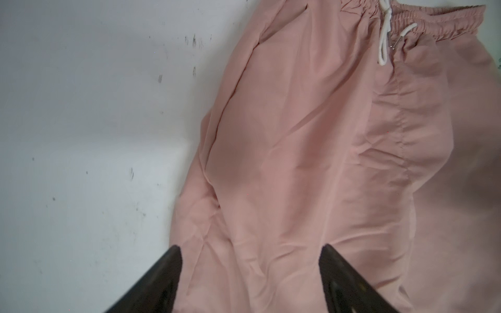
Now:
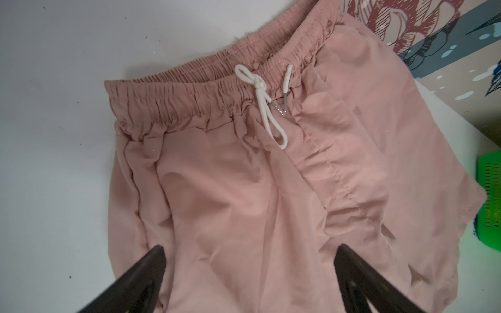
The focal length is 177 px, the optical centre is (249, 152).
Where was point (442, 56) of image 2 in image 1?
out of view
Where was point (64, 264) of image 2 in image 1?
[80, 164]
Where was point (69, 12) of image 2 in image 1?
out of view
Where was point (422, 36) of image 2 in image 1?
out of view
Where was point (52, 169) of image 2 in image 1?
[58, 97]
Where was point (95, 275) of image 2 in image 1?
[102, 171]
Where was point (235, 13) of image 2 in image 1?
out of view
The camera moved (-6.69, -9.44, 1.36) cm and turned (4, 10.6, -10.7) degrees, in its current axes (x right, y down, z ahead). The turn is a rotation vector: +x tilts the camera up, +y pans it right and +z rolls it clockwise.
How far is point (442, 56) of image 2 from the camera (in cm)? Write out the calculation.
In image 1: out of view, so can't triangulate
Depth by eye ≈ 31.8 cm
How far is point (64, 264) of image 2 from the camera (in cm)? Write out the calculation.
In image 1: (80, 164)
Lens distortion: small, but non-square pixels can throw off triangulation
Depth by eye ≈ 13.6 cm
